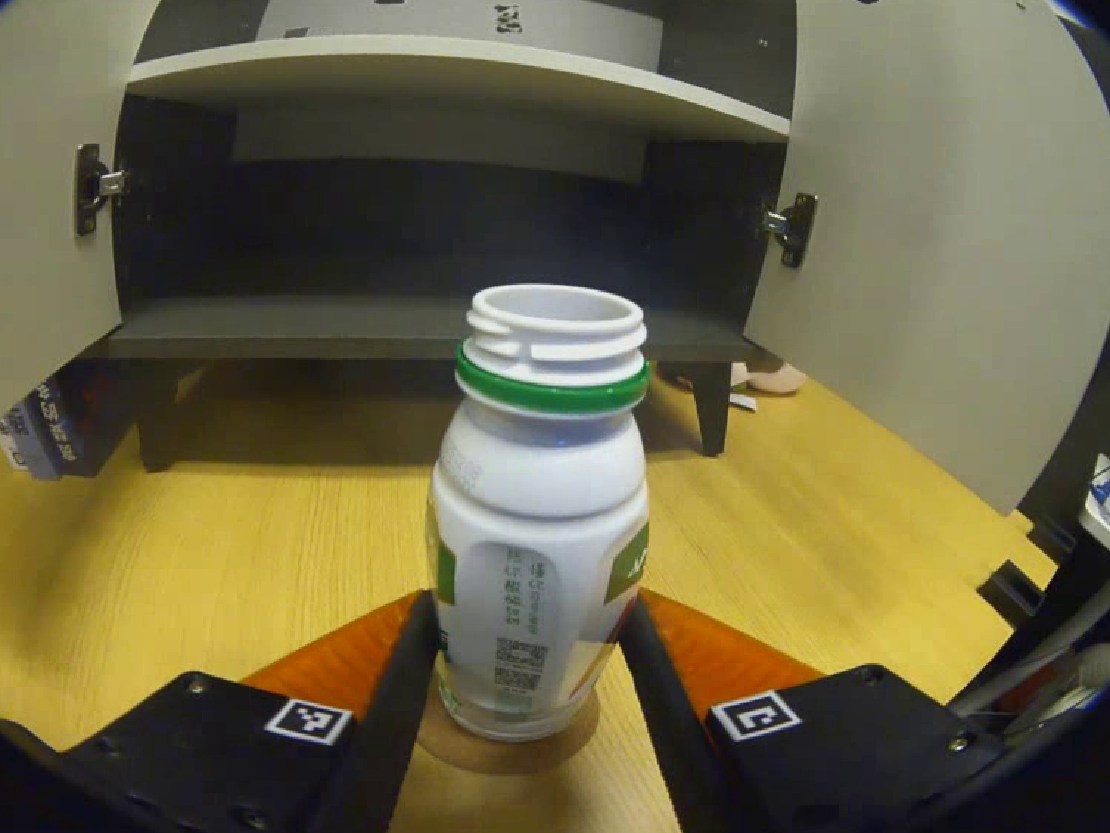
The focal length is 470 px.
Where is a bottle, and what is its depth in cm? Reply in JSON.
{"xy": [540, 516], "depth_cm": 8.6}
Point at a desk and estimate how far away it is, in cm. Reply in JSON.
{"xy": [177, 559], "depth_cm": 21.0}
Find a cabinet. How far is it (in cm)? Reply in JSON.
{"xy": [459, 75], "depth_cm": 25.1}
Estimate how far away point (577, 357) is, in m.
0.080
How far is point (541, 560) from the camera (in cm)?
8.8
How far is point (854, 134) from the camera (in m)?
0.219
